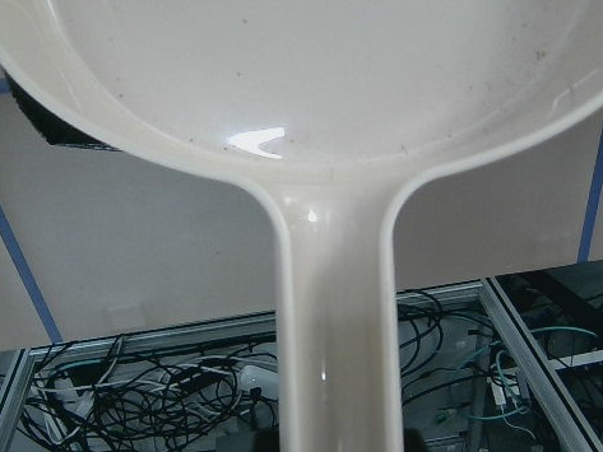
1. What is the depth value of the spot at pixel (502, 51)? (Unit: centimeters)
21.2 centimeters
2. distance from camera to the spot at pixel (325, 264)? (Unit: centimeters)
15.2 centimeters
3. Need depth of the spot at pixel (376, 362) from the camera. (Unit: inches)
5.7 inches
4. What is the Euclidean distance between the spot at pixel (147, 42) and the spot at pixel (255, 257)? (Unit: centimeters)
36.2 centimeters
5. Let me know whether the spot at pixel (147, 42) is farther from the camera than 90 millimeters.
yes
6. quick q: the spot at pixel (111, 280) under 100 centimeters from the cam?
yes
